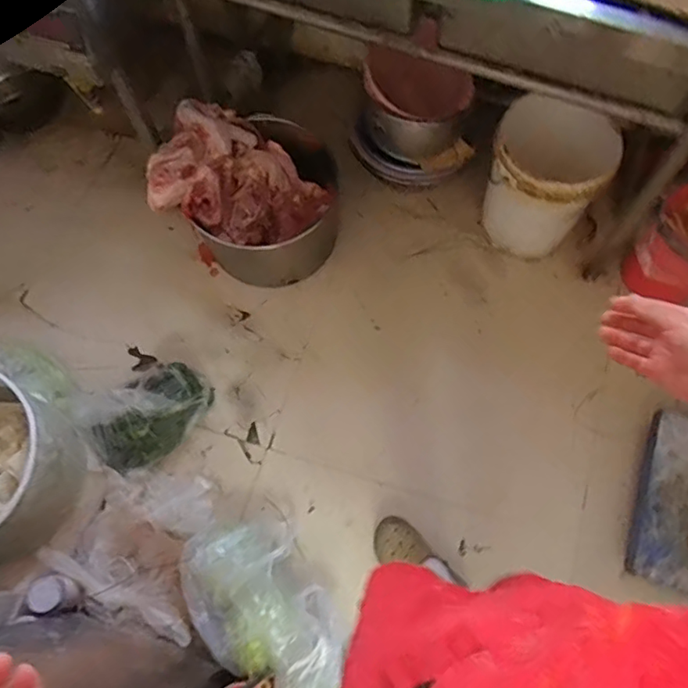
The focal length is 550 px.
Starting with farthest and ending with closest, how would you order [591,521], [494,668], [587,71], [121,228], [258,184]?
[121,228]
[258,184]
[591,521]
[587,71]
[494,668]

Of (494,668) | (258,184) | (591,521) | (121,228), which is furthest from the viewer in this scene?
(121,228)

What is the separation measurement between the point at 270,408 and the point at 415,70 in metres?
0.985

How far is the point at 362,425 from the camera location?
4.616 ft

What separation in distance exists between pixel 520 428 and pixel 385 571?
0.722 metres

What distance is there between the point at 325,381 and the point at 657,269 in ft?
2.882

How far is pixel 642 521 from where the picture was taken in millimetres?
1224

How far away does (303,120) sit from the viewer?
6.643ft

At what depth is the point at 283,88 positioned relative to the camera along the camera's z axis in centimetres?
194.4

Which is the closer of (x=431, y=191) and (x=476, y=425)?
(x=476, y=425)

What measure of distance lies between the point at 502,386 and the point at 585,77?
0.740 m

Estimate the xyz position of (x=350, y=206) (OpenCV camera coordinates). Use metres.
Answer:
(0.030, -0.414, 1.680)

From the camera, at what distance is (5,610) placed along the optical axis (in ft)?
3.717

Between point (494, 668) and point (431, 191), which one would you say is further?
point (431, 191)

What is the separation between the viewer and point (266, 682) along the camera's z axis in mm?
1068

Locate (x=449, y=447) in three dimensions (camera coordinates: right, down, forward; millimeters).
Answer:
(274, 263, 1370)

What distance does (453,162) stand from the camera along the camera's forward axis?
1468mm

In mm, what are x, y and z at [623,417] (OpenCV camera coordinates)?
(701, 186, 1321)

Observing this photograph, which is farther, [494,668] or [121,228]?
[121,228]

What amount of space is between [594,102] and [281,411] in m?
0.991

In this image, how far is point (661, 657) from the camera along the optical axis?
0.255 m

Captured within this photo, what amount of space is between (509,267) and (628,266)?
0.311 metres

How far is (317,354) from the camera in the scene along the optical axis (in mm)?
1487
